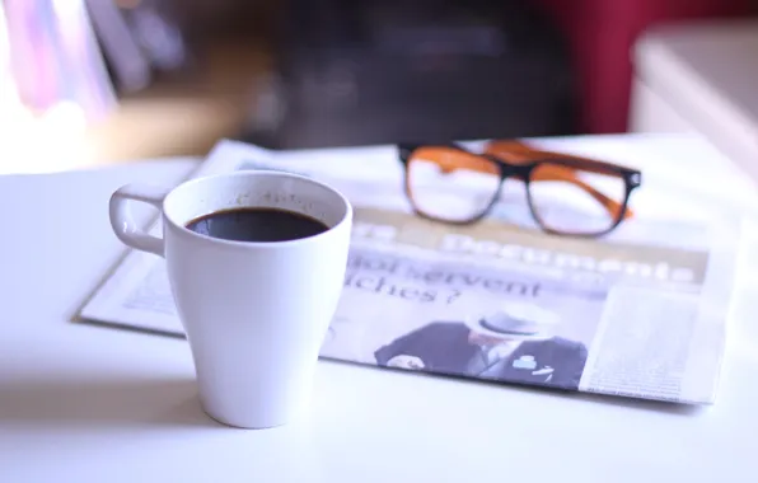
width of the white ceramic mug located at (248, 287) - 0.079 meters
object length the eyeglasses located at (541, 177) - 0.136 meters
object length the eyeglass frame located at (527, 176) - 0.140 meters
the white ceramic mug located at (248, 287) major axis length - 0.116 meters
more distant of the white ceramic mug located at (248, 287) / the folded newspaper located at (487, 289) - The folded newspaper
